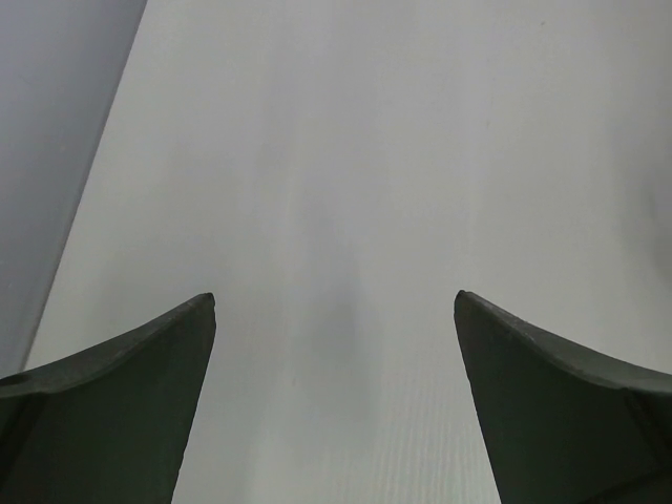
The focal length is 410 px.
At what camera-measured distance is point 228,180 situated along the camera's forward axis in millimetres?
296

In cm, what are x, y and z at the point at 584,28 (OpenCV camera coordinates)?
(18.7, -17.3, 31.1)

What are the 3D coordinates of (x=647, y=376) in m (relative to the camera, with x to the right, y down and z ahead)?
(0.059, 0.023, 0.077)

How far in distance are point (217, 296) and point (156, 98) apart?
0.593 ft

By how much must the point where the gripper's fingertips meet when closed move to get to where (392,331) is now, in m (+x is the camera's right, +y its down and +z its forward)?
(0.034, 0.028, 0.099)

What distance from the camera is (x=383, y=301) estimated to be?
0.836ft

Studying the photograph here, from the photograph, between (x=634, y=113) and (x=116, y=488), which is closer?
(x=116, y=488)

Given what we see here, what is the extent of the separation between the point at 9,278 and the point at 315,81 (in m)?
0.27

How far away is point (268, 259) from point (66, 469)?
205 millimetres

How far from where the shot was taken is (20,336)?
0.933 feet

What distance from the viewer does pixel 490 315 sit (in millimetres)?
119

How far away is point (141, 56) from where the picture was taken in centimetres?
34.9

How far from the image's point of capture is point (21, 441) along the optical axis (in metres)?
0.06

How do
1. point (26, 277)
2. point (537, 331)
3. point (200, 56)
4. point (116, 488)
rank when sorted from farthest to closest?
1. point (200, 56)
2. point (26, 277)
3. point (537, 331)
4. point (116, 488)

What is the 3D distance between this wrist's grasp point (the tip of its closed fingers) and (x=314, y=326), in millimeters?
109

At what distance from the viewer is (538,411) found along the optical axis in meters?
0.09

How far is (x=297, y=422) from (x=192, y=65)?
0.29 m

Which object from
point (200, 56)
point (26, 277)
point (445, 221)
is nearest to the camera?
point (445, 221)

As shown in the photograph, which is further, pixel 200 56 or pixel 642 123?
pixel 200 56

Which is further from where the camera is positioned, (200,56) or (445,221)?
(200,56)

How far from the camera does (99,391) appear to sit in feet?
0.26

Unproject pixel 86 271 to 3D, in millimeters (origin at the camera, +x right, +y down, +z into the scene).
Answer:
(-176, 11, 283)

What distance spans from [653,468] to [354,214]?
0.23m

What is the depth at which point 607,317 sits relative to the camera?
9.37 inches

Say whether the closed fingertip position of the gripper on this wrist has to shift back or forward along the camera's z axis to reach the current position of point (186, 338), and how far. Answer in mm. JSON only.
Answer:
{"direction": "back", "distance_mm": 27}

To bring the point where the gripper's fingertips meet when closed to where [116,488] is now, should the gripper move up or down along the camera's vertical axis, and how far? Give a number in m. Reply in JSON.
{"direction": "down", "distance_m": 0.031}

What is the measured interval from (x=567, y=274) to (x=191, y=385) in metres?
0.22
